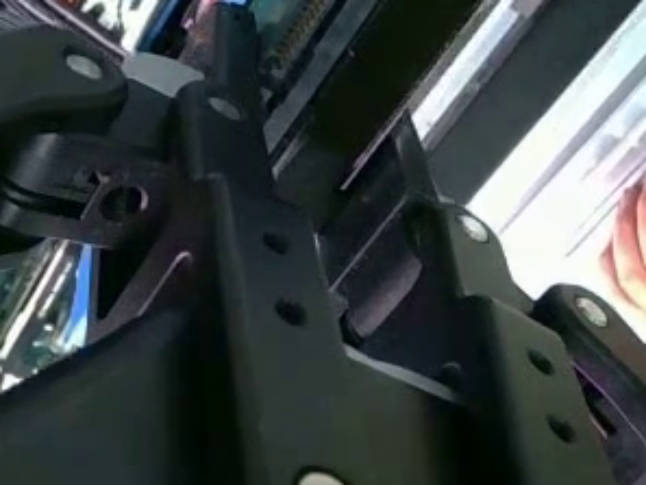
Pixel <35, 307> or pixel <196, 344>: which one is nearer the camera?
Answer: pixel <196, 344>
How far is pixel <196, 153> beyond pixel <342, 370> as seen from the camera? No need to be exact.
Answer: 22 mm
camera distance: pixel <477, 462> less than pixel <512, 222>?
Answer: yes
